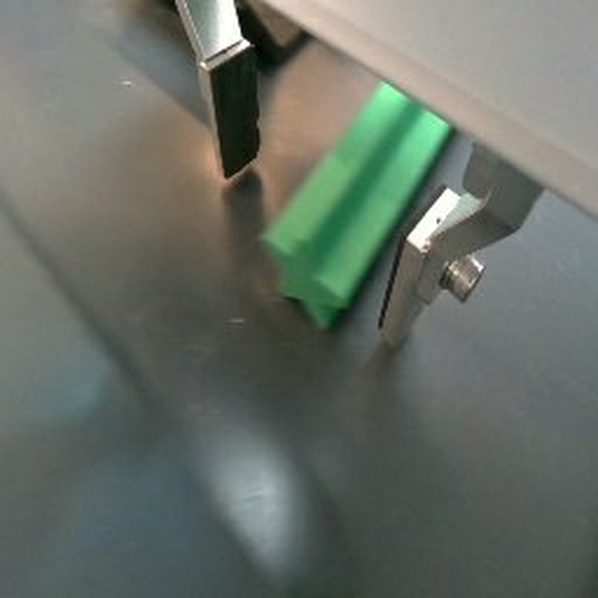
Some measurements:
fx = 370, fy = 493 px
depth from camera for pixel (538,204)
165 millimetres.
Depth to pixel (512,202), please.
85 millimetres.
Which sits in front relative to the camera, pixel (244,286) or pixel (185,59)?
Pixel (244,286).
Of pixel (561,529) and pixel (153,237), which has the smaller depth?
Pixel (561,529).
